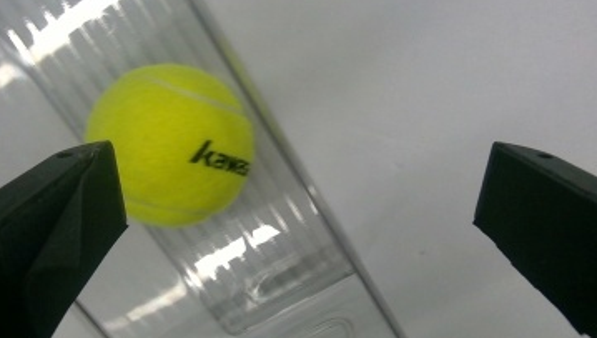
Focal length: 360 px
farther of the ball located at (168, 145) and the box located at (298, 308) = The box
point (449, 155) distance to camera = 0.20 m
the bin located at (298, 252) depth estimate = 0.21 m
camera range to point (413, 157) = 0.20 m
point (228, 277) depth = 0.21 m
which nearer point (386, 238) vs point (236, 187) = Point (236, 187)
